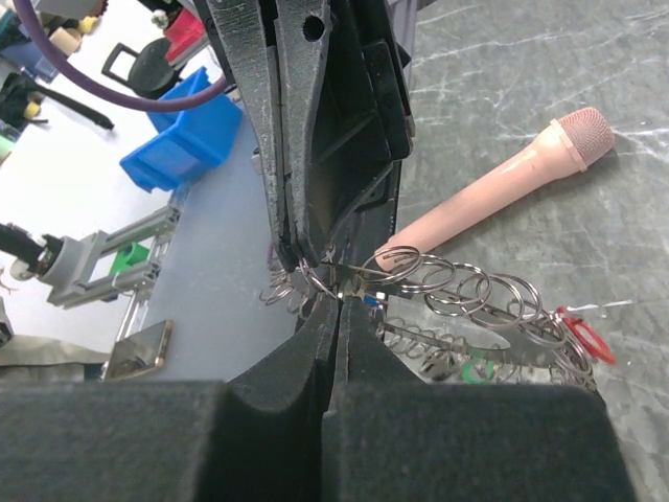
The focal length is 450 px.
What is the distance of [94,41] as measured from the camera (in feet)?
7.514

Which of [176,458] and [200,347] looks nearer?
[176,458]

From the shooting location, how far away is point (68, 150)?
2.121 metres

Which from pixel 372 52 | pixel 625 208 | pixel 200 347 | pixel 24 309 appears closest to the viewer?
pixel 372 52

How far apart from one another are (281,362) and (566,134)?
1.130 ft

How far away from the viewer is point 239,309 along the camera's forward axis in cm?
61.2

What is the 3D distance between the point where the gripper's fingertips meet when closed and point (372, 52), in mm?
104

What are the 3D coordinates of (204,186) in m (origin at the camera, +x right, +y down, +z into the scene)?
(-0.246, -0.122, 0.874)

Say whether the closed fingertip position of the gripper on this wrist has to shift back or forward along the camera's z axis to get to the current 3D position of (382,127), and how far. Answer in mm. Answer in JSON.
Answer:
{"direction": "forward", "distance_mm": 42}

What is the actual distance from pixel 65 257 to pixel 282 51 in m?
0.993

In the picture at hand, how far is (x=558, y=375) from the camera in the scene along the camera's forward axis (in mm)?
305

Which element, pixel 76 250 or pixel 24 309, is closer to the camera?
pixel 76 250

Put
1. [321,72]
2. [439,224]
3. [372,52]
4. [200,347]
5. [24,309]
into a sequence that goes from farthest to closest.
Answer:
[24,309] > [200,347] > [439,224] > [372,52] > [321,72]

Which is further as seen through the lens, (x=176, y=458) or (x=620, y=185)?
(x=620, y=185)

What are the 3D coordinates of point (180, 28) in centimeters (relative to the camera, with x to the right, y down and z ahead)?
(-55.7, -80.4, 166.0)

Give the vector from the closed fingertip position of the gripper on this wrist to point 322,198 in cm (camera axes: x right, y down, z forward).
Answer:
(-0.7, -3.6, 1.0)

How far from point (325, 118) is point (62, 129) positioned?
2.393 metres

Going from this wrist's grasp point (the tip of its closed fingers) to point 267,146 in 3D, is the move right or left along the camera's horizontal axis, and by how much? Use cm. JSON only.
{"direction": "left", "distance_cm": 2.5}

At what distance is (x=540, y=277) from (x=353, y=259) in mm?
210

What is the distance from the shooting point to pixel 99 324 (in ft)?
3.739

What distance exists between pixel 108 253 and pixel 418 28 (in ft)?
2.628

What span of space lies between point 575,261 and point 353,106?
25.1cm

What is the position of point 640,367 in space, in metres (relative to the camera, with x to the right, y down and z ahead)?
(0.202, 0.077, 0.287)

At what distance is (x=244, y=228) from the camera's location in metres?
0.701

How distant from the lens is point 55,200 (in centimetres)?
206.2

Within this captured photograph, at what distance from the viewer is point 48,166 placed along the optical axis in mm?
2085

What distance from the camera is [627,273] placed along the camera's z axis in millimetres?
317
